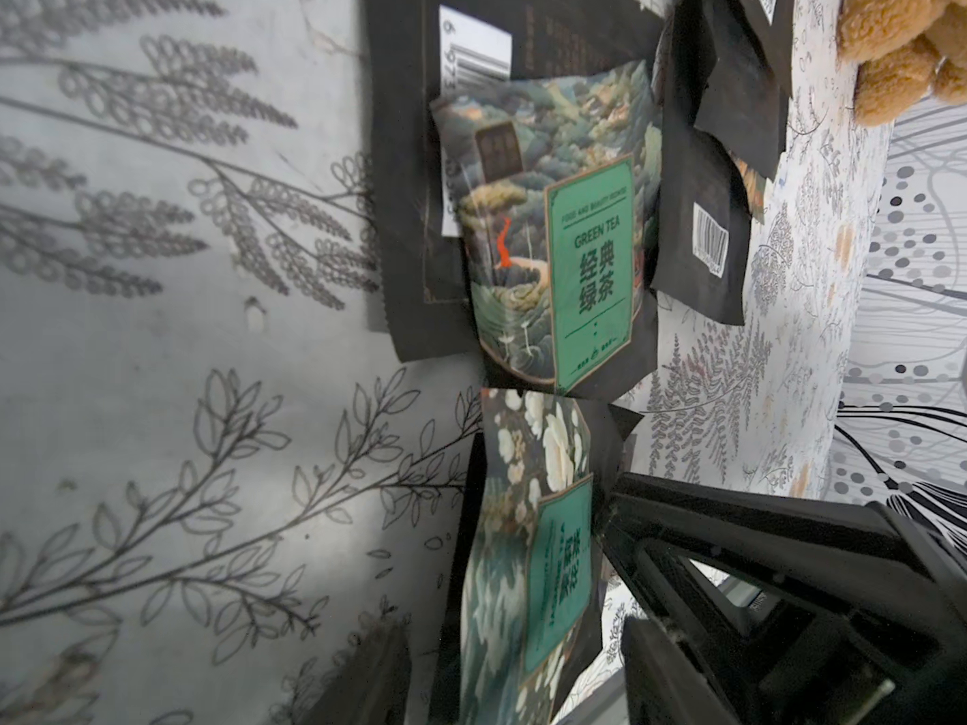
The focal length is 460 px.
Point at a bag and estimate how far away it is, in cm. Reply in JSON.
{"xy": [552, 149], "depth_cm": 9.7}
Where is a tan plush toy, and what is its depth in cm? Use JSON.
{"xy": [965, 32], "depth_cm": 27.5}
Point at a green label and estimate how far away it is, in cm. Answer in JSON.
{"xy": [588, 202], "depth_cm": 10.7}
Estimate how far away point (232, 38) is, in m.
0.062
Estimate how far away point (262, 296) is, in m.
0.070
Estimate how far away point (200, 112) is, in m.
0.061
